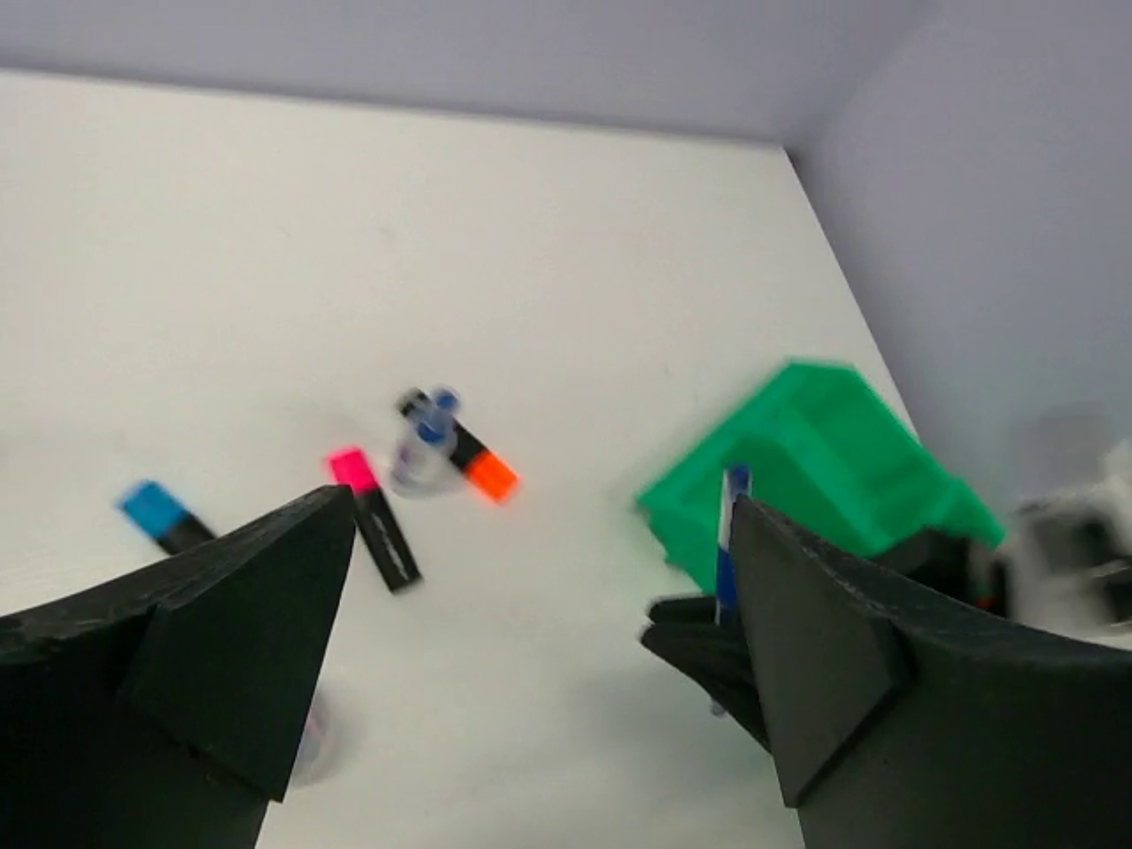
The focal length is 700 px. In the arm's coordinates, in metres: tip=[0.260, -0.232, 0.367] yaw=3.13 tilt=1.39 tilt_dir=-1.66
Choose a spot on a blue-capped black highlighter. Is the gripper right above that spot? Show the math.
Blue-capped black highlighter: pixel (165, 517)
Going straight down, the gripper lands at: (334, 700)
Offset right in the image ≈ -0.119 m
Offset up in the image ≈ 0.097 m
Image right, in the arm's axes = (cos(yaw), sin(yaw)) = (cos(3.13), sin(3.13)) = (-1.000, 0.012)
Image up, in the arm's axes = (-sin(yaw), cos(yaw)) = (-0.012, -1.000)
Move = offset right × image right + offset up × image up = -0.119 × (-1.000, 0.012) + 0.097 × (-0.012, -1.000) = (0.118, -0.098) m
Target = tip + move = (0.260, -0.232) + (0.118, -0.098) = (0.378, -0.330) m
Distance to move = √(0.118² + (-0.098)²) = 0.153 m
Lined up (within 0.02 m)? 0.153 ≥ 0.02, so no
